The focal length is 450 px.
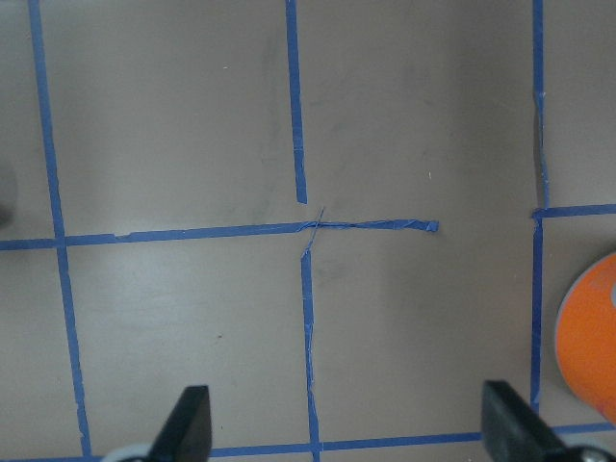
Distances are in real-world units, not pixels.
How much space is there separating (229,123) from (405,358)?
0.298 m

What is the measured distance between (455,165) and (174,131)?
279 mm

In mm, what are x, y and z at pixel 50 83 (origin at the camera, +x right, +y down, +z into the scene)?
(-250, -145, 430)

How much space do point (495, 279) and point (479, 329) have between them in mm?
54

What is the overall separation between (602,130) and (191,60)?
409mm

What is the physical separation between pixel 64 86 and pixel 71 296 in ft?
0.684

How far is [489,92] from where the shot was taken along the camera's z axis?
0.436 m

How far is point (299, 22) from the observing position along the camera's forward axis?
0.427 meters

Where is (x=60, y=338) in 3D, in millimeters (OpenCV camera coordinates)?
(-256, 109, 458)

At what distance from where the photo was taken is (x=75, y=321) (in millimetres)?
456

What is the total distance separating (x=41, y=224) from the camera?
44.5 cm

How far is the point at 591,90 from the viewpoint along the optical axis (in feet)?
1.433

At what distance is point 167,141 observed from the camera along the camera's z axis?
0.438m

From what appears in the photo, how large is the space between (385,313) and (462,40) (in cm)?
27.8

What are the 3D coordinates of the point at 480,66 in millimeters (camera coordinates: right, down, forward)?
(167, -161, 433)

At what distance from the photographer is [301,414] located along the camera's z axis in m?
0.470

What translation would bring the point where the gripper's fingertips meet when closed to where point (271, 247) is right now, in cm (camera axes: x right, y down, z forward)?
(-5.0, -4.2, 29.0)

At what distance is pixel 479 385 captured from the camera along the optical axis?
0.469 meters

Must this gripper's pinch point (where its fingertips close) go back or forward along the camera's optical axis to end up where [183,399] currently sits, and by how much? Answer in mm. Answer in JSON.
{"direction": "back", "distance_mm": 25}

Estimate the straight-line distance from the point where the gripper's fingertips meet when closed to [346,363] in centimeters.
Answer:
31.6

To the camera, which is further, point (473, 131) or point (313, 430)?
point (313, 430)

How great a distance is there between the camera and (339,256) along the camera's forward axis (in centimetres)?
45.3

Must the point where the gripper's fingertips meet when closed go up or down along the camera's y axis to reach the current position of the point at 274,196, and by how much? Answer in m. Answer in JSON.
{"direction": "up", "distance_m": 0.093}

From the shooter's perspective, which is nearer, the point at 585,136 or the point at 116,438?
the point at 585,136
